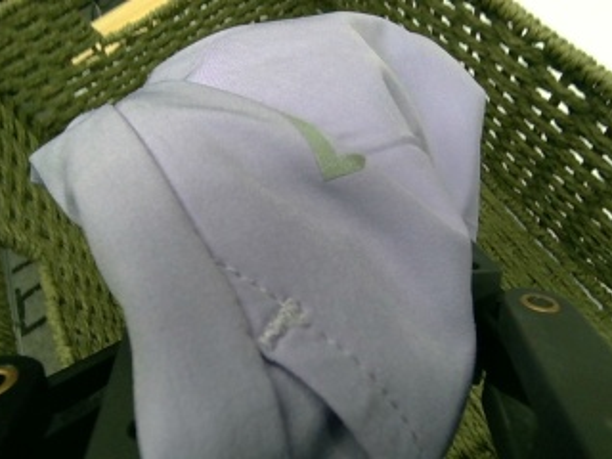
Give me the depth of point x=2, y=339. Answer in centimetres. 16.4 centimetres
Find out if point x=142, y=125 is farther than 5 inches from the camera no
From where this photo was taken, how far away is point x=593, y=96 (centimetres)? 15.4 centimetres
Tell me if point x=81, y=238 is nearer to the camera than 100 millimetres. no
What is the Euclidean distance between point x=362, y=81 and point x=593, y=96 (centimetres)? 11.6 centimetres
